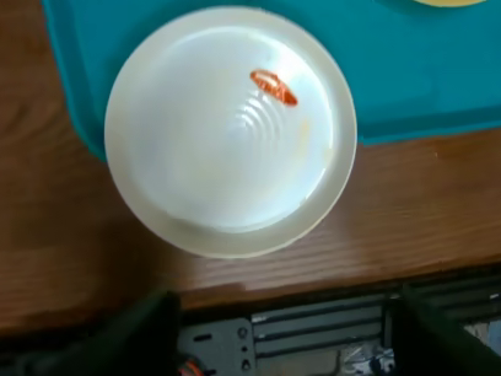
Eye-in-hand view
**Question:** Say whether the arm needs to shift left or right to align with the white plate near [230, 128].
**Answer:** left

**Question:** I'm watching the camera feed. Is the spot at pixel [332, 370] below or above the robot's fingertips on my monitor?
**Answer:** below

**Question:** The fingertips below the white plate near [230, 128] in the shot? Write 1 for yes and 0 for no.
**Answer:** 1

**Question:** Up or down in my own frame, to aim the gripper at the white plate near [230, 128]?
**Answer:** down

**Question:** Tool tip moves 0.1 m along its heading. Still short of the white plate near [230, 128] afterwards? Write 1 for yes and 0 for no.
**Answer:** 1

